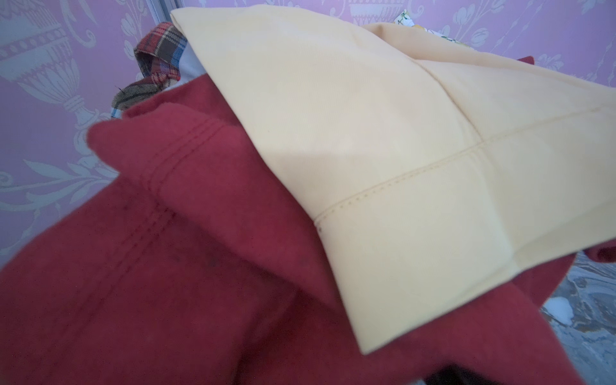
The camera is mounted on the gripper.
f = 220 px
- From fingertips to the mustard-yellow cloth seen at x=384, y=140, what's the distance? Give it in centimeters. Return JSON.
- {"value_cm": 7.5}
